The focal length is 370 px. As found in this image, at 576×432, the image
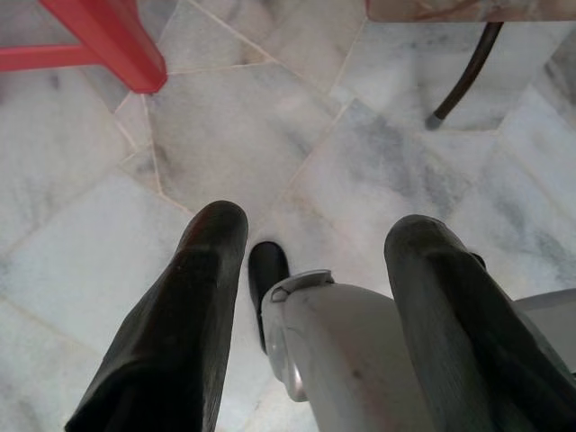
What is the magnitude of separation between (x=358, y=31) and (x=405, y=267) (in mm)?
685

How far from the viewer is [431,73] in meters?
0.672

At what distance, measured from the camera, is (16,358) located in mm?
617

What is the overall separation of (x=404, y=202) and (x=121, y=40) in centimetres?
51.6

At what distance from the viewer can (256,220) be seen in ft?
2.120

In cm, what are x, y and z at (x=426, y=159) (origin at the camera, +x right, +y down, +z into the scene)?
(24.6, -10.7, 66.7)

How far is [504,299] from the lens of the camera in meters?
0.066

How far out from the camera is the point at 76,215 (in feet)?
2.063

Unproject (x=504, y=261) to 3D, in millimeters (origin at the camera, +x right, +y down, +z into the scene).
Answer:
(392, 78, 672)

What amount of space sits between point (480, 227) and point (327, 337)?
60.0cm

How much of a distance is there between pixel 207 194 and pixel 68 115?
0.906 ft

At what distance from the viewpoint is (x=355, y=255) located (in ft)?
2.149

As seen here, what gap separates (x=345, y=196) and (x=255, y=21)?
35.6 cm

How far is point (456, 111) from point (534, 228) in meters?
0.260

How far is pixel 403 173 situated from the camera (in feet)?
2.179

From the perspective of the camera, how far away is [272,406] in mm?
634

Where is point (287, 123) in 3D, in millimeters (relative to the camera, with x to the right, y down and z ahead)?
(-6, -169, 655)

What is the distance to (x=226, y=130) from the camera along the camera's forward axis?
64.8 centimetres
